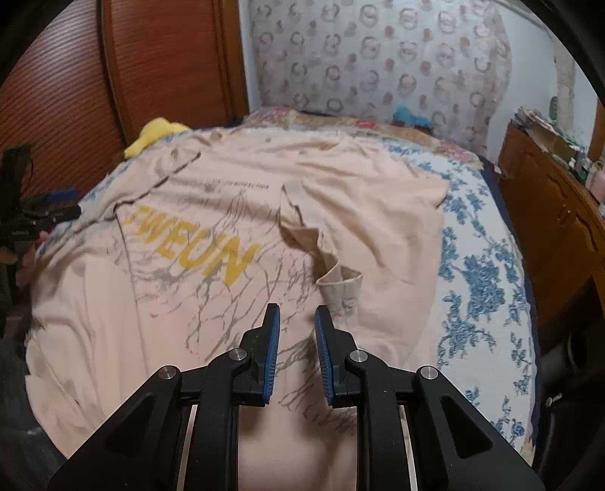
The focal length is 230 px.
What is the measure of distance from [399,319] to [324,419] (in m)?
0.078

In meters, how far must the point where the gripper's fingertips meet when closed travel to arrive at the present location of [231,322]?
0.049

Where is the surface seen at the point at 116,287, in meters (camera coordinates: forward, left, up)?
(0.166, 0.165, -0.035)

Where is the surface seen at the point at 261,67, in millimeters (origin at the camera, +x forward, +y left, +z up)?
(1709, 333, 1751)

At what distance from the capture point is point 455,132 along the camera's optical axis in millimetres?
1403

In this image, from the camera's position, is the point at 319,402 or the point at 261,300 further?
the point at 261,300

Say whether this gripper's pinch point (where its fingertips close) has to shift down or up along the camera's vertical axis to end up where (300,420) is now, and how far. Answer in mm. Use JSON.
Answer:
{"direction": "down", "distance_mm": 55}

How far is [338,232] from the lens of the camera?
0.198m

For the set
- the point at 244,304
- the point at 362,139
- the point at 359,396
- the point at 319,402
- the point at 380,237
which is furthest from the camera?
the point at 362,139

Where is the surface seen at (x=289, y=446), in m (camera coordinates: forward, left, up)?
(0.090, 0.003, -0.103)

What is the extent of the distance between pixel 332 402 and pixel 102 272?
0.242 metres

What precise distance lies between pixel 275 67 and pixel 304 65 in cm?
29.1

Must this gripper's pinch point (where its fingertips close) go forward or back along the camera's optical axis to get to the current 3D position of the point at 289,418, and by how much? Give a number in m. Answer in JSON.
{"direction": "back", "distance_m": 0.028}

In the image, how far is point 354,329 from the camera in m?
0.139

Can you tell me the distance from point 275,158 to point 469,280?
0.271 meters

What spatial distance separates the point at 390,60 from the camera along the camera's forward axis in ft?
4.207

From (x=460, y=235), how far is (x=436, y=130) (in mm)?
1898

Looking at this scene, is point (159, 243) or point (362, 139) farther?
point (362, 139)

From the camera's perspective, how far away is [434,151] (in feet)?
3.199

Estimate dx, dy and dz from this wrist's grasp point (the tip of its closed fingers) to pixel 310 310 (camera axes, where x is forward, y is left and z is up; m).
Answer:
(0.022, -0.008, -0.003)

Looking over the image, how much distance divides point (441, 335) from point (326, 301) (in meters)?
0.086

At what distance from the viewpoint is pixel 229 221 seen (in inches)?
8.52

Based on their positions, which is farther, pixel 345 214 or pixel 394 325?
pixel 345 214

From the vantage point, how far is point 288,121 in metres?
1.226

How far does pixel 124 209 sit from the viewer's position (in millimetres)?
237

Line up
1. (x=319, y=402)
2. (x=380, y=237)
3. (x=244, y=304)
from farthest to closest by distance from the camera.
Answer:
(x=380, y=237), (x=244, y=304), (x=319, y=402)

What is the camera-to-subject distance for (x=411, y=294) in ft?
0.491
